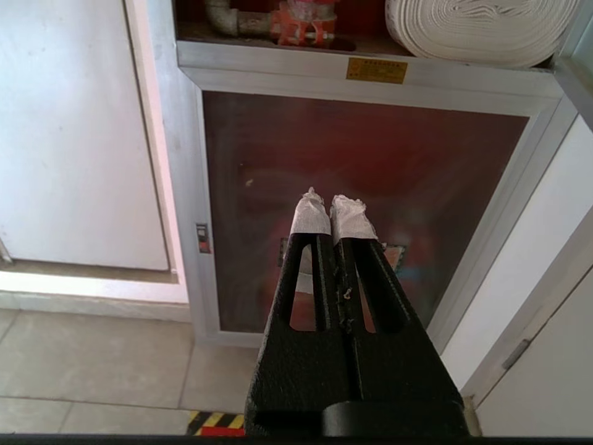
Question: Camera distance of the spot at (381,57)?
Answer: about 23.7 inches

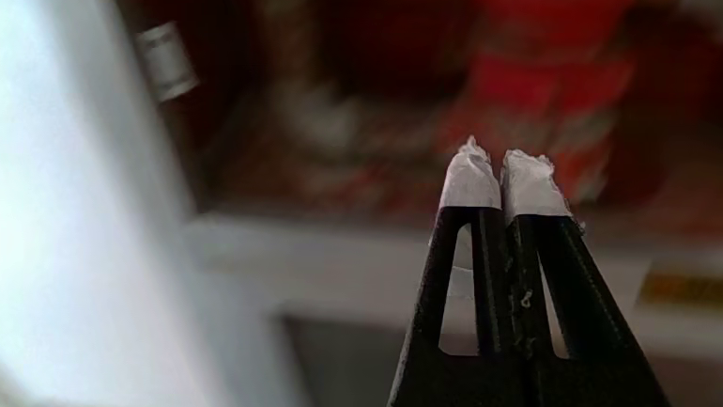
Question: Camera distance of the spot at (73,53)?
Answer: about 12.2 inches

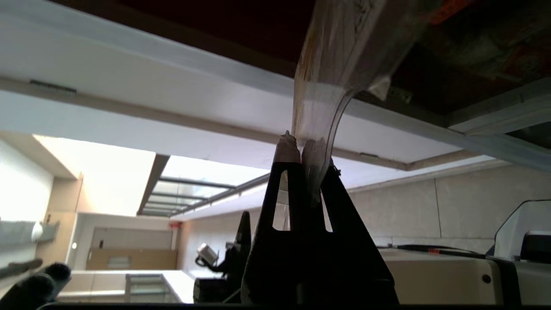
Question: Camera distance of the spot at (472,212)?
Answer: about 48.7 inches

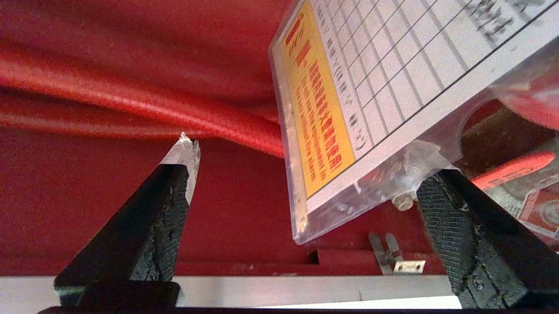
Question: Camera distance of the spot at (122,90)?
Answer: about 6.0 inches

